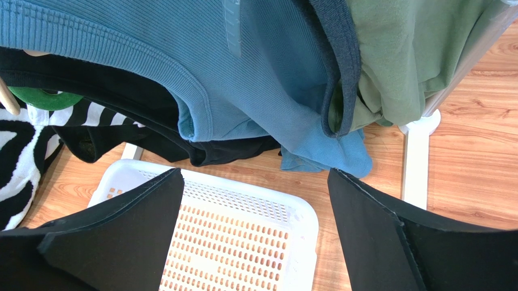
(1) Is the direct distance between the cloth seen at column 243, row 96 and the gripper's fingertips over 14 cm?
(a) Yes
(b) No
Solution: b
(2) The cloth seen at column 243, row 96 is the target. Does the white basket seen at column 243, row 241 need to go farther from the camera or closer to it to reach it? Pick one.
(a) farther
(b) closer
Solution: b
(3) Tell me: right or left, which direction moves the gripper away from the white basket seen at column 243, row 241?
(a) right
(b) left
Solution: a
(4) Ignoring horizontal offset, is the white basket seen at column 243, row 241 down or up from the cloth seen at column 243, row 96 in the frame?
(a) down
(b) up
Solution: a
